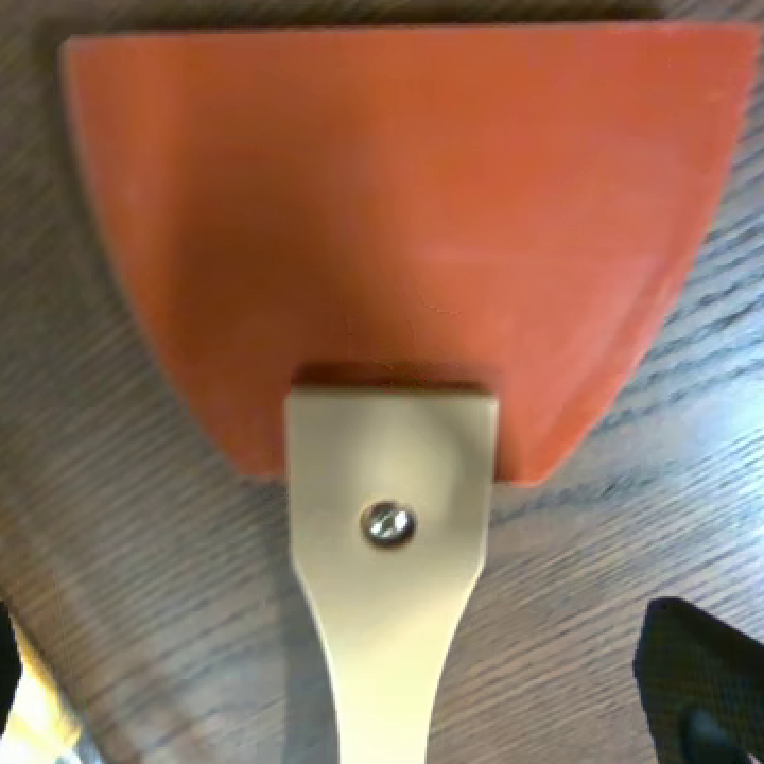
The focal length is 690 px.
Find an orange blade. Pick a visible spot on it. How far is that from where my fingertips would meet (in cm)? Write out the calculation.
Where the fingertips would meet: at (317, 632), depth ≈ 9.5 cm
Orange blade: at (402, 202), depth ≈ 10.3 cm
Ahead = object depth - fingertip depth = 10.3 - 9.5 = 0.8 cm
Right of the fingertips ≈ 1.3 cm
Down from the fingertips ≈ -6.1 cm
Straight-line distance = √(ahead² + right² + down²) = √(0.8² + 1.3² + (-6.1)²) = 6.3 cm
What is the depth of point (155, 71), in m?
0.10
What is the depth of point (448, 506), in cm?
11.5
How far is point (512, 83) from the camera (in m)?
0.10
